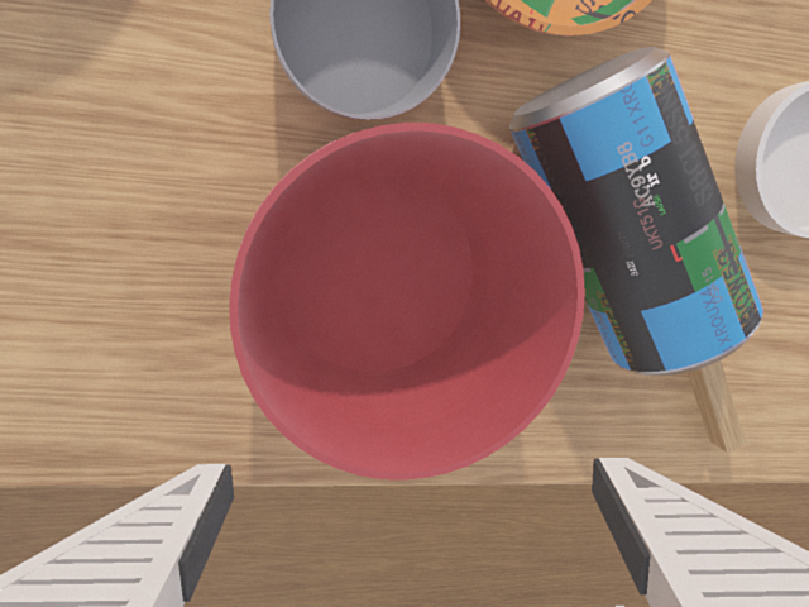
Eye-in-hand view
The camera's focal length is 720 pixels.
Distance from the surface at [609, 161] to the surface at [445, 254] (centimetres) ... 8.5
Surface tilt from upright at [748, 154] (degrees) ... 3
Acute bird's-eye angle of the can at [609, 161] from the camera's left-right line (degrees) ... 63
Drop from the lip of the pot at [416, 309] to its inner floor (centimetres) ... 7.1
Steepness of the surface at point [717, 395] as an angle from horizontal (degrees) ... 1
